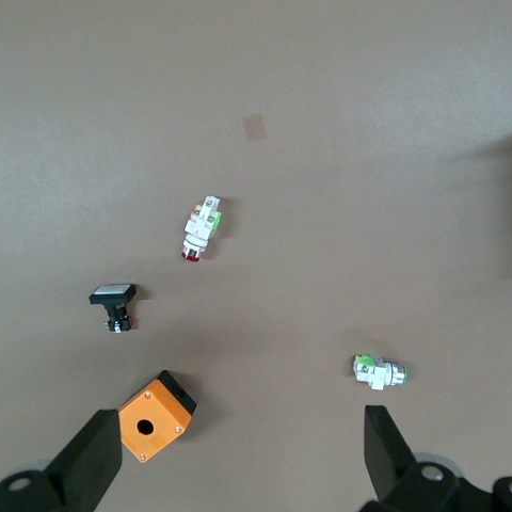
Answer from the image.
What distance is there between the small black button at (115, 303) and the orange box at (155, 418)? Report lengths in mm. 153
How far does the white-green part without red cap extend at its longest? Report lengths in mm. 69
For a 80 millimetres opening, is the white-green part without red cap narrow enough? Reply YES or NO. YES
